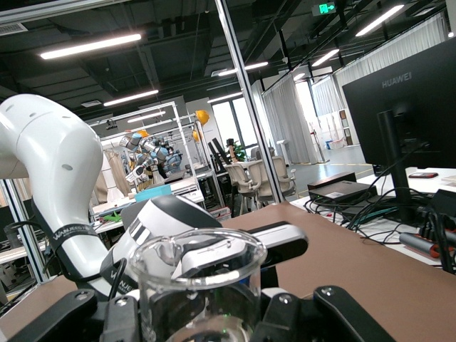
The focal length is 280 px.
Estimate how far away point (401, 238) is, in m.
0.682
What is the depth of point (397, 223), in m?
0.802
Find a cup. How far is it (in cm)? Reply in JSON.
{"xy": [176, 265], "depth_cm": 12.4}
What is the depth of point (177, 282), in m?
0.097
